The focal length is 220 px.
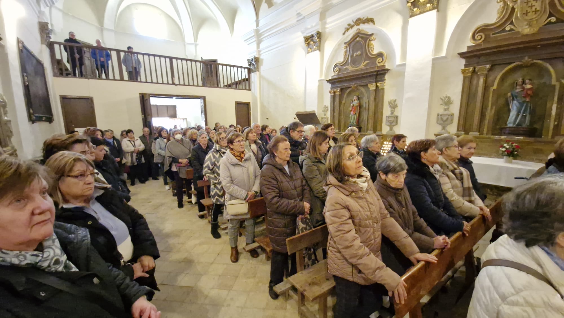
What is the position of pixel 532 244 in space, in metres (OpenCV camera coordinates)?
(1.08, 0.37, 0.97)

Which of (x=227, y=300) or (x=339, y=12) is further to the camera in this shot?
(x=339, y=12)

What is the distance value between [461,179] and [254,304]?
8.61ft

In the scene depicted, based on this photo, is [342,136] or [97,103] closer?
[342,136]

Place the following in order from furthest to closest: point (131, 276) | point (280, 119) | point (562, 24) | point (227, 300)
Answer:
point (280, 119), point (562, 24), point (227, 300), point (131, 276)

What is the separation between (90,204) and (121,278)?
58cm

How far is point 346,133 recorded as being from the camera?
3312 mm

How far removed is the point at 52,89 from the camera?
7094mm

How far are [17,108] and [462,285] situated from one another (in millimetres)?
7138

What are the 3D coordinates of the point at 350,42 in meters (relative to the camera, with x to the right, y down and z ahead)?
(2.30, -3.92, 7.55)

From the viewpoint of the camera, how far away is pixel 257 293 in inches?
94.8

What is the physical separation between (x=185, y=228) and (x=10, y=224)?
3375 millimetres

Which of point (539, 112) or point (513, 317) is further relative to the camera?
point (539, 112)

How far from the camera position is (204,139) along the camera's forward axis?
425 centimetres

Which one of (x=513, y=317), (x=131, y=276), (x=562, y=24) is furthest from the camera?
(x=562, y=24)

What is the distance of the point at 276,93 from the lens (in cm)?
1069

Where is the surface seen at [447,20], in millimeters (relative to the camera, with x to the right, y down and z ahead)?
(4076, -3407, 5527)

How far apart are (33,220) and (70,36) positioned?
1056 cm

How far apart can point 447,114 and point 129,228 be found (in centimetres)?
696

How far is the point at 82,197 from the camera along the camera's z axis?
4.46 feet

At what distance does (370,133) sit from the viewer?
7277 millimetres

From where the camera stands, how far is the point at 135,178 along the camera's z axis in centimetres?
690

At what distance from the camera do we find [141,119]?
8.98m
